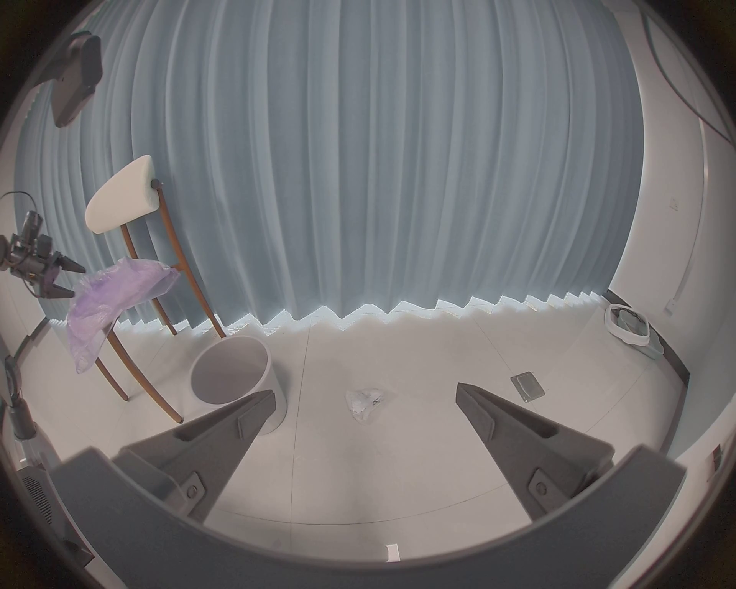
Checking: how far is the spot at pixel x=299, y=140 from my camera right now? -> 52.2 cm
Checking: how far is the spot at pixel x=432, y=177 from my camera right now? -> 59.7 cm
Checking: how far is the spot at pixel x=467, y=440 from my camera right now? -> 43.4 cm
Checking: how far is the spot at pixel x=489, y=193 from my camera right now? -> 61.5 cm
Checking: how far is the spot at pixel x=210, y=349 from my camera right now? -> 44.7 cm
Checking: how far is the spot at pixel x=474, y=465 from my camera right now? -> 37.4 cm
